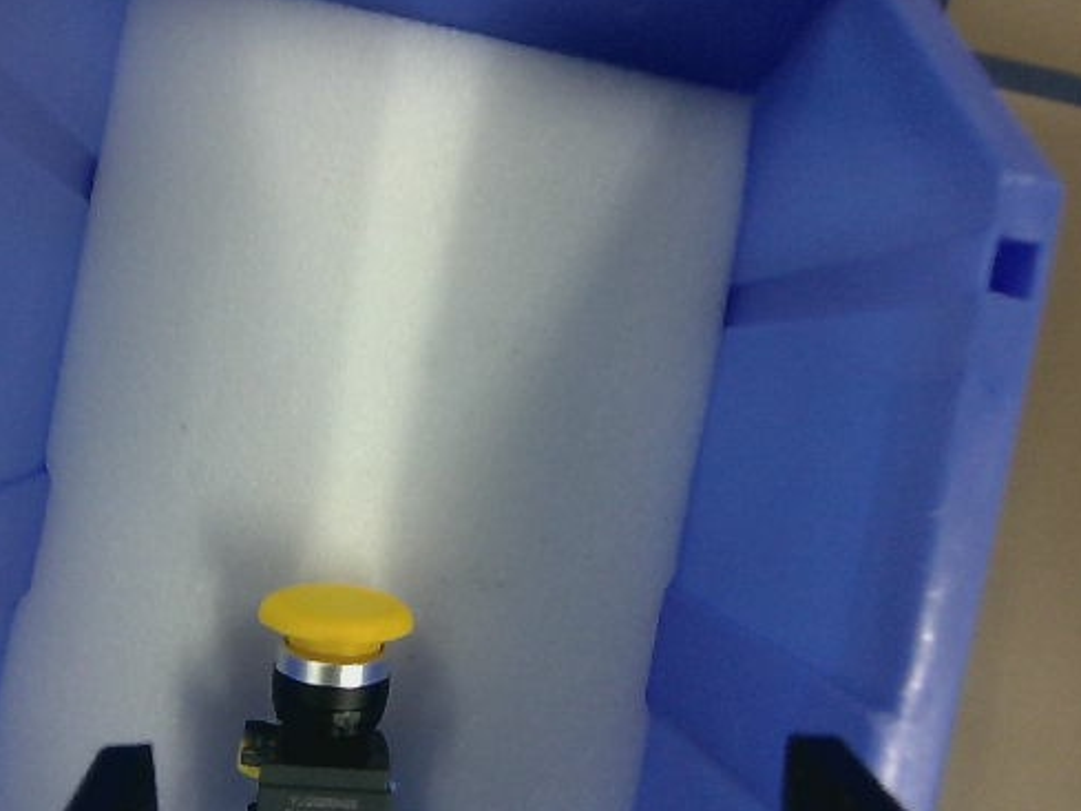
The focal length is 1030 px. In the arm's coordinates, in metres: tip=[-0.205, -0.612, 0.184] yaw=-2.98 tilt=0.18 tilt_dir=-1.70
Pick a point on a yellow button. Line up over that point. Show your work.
Yellow button: pixel (332, 624)
Spot straight below the gripper: (411, 630)
Offset right in the image: about -0.022 m
Offset up in the image: about 0.004 m
Image right, in the arm's axes = (cos(yaw), sin(yaw)) = (cos(-2.98), sin(-2.98)) = (-0.987, -0.161)
Image up, in the arm's axes = (-sin(yaw), cos(yaw)) = (0.161, -0.987)
Move = offset right * image right + offset up * image up = -0.022 * (-0.987, -0.161) + 0.004 * (0.161, -0.987) = (0.022, 0.000) m
Target = tip + move = (-0.205, -0.612) + (0.022, 0.000) = (-0.183, -0.612) m
Length of the move = sqrt(0.022^2 + 0.000^2) = 0.022 m
Lined up to begin with (within 0.02 m)? 0.022 >= 0.02, so no
